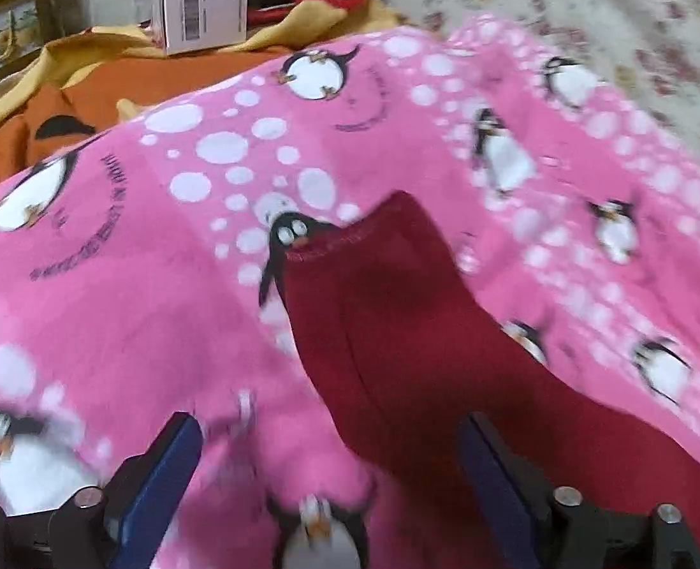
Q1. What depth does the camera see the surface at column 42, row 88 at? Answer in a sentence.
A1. I'd estimate 15.8 centimeters.

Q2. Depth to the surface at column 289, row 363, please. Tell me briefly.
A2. Roughly 14.8 centimeters from the viewpoint.

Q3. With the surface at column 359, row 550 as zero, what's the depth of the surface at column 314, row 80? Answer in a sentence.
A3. I'd say 6.0 centimeters.

